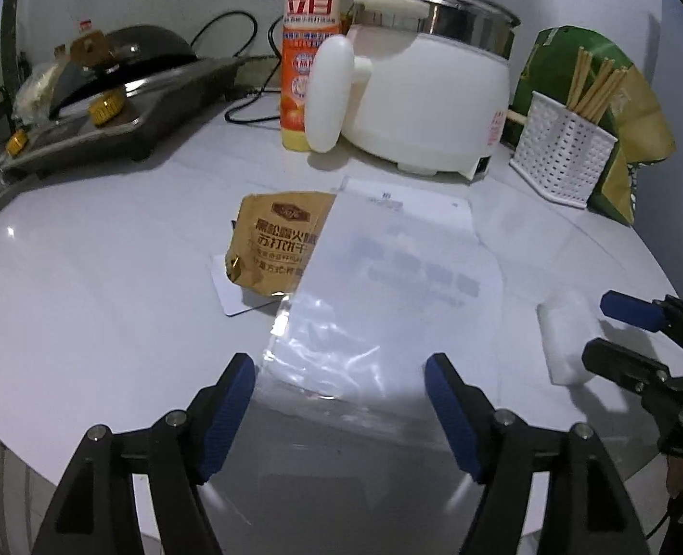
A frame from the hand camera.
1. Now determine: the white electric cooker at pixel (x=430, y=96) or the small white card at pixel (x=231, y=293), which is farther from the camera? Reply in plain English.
I'd go with the white electric cooker.
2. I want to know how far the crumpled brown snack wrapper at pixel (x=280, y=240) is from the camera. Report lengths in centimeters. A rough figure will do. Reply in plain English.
It's about 14cm away.
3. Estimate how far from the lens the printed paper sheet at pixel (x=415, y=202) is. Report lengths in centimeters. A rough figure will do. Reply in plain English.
Its depth is about 23cm.
